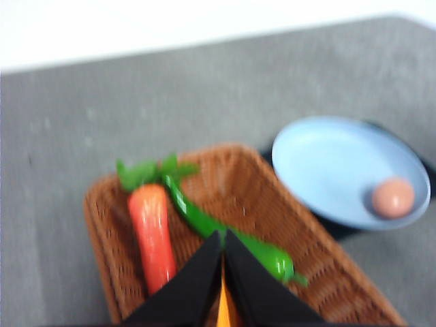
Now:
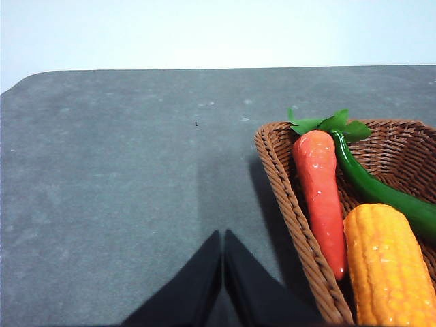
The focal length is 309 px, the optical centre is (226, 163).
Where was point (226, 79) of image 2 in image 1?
[64, 79]
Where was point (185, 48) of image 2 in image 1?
[3, 46]
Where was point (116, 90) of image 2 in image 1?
out of view
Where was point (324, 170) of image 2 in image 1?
[155, 230]
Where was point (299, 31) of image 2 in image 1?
[138, 12]
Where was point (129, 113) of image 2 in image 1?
out of view
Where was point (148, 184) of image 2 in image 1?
out of view
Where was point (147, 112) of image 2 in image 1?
out of view
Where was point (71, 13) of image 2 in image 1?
out of view
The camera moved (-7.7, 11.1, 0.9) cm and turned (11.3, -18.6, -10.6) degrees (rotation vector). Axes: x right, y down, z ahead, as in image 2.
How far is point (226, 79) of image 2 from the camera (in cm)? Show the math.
Match in image 1: (64, 79)
Lens distortion: small
Corrected for the turn = (64, 79) rotated by (-11.3, 18.6, 10.6) degrees = (190, 131)
Shift in y = 131 - 79 = 52 px
Pixels from centre = 131 - 163 = -32 px
Depth = (focal length * move down - pixels from centre * move ahead) / shift = (309 * 11.1 - (-32) * 0.9) / 52 = (3429.9 - (-28.8)) / 52 = 3458.7 / 52 = 66.5 cm
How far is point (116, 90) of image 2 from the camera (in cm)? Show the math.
Match in image 1: out of view, so can't triangulate
Estimated depth ≈ 59.6 cm
